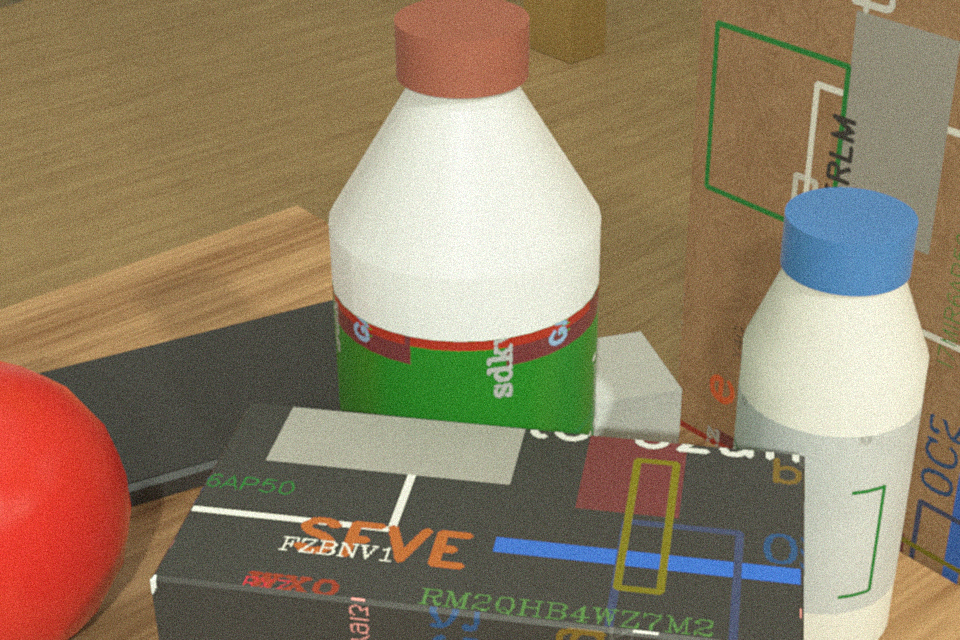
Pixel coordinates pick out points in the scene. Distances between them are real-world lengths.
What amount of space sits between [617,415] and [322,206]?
210.2 cm

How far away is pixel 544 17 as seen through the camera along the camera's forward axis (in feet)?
10.04

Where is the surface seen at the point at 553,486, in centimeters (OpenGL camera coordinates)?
(1.6, -3.5, -33.3)

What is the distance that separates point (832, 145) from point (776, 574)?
0.46m

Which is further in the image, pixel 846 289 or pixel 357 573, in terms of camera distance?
pixel 846 289

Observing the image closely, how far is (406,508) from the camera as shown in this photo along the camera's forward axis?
12.87 inches

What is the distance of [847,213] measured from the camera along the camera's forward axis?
35.9 cm

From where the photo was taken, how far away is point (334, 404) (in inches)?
19.18

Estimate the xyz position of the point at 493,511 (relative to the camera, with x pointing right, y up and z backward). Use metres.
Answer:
(0.003, -0.040, -0.326)

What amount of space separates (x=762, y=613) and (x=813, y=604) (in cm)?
9.7

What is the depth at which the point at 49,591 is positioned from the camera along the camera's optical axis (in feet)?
1.20

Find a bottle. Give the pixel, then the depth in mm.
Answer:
(841, 395), 358 mm

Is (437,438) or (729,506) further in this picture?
(437,438)

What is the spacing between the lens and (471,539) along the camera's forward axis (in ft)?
1.04

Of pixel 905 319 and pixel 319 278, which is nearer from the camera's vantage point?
pixel 905 319

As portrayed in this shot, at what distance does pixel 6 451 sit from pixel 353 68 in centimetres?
273.7

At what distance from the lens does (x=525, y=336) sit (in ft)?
1.16

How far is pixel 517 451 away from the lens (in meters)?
0.34
